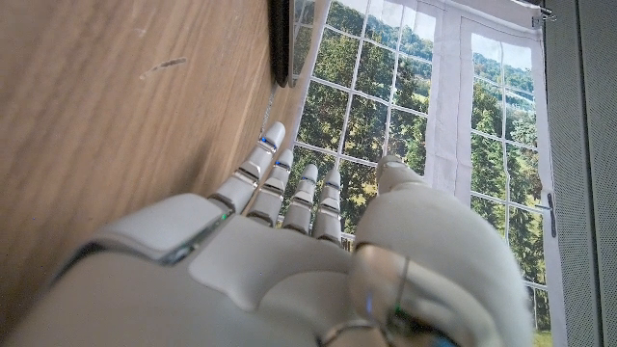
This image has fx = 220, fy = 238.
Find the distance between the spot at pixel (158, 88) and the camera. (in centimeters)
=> Approximately 12.2 cm.
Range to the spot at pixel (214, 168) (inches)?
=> Looks like 8.1 in.
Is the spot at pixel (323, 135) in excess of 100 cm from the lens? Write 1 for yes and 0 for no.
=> 0
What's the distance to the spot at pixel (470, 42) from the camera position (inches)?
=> Its depth is about 31.3 in.
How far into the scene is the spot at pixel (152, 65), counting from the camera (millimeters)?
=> Its depth is about 115 mm.
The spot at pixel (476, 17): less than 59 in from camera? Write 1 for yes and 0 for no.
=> 1
